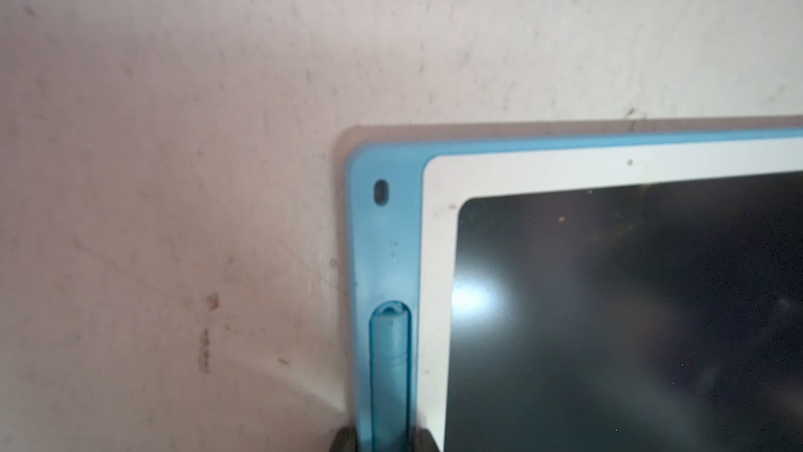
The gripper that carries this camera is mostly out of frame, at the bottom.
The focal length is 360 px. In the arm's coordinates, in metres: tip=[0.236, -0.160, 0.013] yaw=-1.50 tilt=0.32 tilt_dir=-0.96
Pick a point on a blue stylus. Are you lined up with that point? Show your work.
Blue stylus: pixel (389, 375)
Going straight down, the gripper lands at: (378, 451)
Gap right in the image ~ 0.002 m
Gap up in the image ~ 0.023 m
Image right, in the arm's axes = (cos(yaw), sin(yaw)) = (cos(-1.50), sin(-1.50)) = (0.071, -0.997)
Image up, in the arm's axes = (-sin(yaw), cos(yaw)) = (0.997, 0.071)
Move = gap right * image right + gap up * image up = 0.002 * (0.071, -0.997) + 0.023 * (0.997, 0.071) = (0.023, 0.000) m
Target = tip + move = (0.236, -0.160) + (0.023, 0.000) = (0.259, -0.160) m
Distance to move = sqrt(0.023**2 + 0.000**2) = 0.023 m
Lined up (within 0.02 m)? 0.023 >= 0.02, so no
